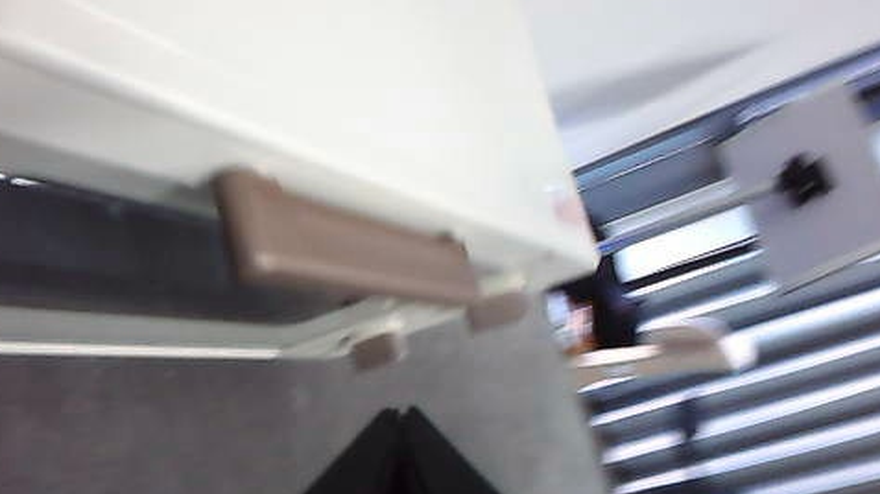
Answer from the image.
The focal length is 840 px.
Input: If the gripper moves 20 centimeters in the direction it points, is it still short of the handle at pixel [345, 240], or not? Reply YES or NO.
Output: NO
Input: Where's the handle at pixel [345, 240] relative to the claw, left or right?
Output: Left, judging by the image.
